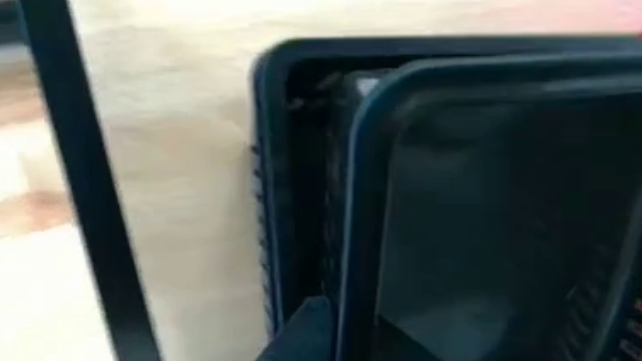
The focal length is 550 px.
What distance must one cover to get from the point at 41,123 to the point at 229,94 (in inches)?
6.36

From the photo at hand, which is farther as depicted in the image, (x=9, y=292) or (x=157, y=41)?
(x=9, y=292)

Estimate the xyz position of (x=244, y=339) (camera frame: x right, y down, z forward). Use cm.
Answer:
(-2.5, 5.3, 17.7)

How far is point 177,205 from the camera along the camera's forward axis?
16.7cm

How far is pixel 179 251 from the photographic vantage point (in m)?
0.168

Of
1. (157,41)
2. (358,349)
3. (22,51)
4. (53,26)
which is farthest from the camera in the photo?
(22,51)

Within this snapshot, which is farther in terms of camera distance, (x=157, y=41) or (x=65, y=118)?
(x=157, y=41)

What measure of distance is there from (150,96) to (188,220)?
0.127ft

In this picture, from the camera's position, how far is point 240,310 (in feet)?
0.579

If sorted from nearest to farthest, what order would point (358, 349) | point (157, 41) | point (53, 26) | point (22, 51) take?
point (358, 349)
point (53, 26)
point (157, 41)
point (22, 51)

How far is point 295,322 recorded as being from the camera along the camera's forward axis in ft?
0.297

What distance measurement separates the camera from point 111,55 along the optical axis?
0.520 ft

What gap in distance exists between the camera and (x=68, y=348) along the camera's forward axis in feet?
0.958

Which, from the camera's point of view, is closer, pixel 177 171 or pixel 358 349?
pixel 358 349

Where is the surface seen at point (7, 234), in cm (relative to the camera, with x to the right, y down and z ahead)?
(-16.4, 2.8, 27.8)

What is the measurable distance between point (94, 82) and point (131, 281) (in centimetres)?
6.0

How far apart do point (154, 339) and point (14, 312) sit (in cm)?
18.6

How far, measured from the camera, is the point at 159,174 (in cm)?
16.5

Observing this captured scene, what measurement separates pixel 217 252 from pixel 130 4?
0.255ft

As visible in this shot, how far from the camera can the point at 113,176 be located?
5.31 inches

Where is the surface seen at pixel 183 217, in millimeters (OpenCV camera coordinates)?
(-43, 11, 168)

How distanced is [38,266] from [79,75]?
7.61 inches

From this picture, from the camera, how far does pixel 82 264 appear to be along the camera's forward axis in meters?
0.293
